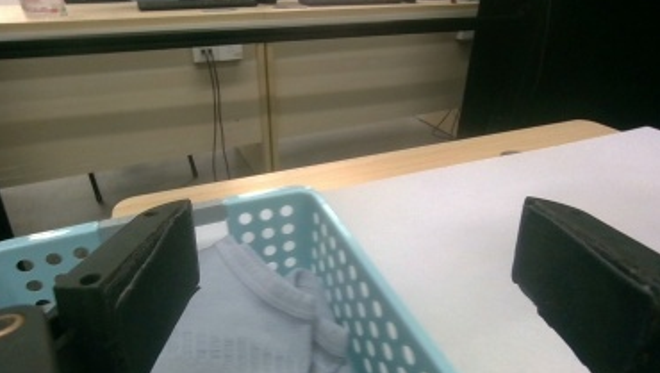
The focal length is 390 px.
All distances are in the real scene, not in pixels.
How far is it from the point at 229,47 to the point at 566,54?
1135mm

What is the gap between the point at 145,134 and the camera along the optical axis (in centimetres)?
132.7

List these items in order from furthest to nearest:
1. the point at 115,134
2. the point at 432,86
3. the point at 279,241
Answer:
the point at 432,86 > the point at 115,134 > the point at 279,241

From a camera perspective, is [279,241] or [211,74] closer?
[279,241]

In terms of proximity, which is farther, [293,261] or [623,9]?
[623,9]

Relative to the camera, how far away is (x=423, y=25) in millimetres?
1243

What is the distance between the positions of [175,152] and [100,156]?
244 millimetres

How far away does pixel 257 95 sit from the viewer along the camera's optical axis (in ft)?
4.77

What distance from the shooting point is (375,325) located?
0.684 ft

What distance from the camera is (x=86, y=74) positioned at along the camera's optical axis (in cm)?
117.4

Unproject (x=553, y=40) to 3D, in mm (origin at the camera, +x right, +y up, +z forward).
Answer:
(764, 500, 1350)

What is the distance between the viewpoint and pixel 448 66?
178.8cm

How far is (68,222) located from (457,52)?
1.78m

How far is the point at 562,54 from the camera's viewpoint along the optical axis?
1.33m

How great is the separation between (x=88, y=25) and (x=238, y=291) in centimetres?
106.5

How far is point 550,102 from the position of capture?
1.43m

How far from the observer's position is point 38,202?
1.55 m

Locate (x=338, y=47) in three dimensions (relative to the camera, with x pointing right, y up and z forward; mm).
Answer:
(29, 541, 1517)

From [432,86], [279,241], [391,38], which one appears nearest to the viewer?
[279,241]

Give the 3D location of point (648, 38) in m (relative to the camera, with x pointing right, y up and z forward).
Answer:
(0.857, 0.399, 1.073)

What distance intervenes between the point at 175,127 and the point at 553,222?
143.0 centimetres

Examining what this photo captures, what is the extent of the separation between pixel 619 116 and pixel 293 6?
3.803 feet

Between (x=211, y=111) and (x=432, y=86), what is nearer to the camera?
(x=211, y=111)
